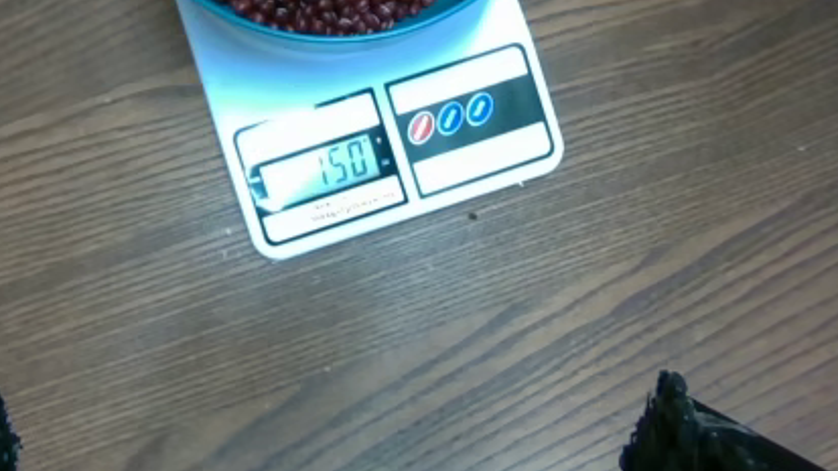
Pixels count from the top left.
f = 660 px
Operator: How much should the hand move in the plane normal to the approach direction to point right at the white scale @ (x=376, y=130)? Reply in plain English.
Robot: In gripper coordinates, pointing the fingers straight at the white scale @ (x=376, y=130) calls for a shift of 0.8 inches to the right and 1.4 inches down.
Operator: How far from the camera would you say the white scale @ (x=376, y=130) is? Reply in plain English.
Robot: From the lens, the white scale is about 11.9 inches away.
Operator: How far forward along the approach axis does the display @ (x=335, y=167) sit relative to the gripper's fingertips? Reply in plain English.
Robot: Counting only the direction the gripper points, the display @ (x=335, y=167) is ahead of the jaw tips by 8.1 inches.
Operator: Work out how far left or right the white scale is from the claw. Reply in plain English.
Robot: Taken left-right from the claw, the white scale is located 0.8 inches to the right.
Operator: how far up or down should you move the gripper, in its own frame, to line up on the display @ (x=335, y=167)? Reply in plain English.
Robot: The gripper's vertical error to the display @ (x=335, y=167), expressed in its own frame, is 2.0 inches down.
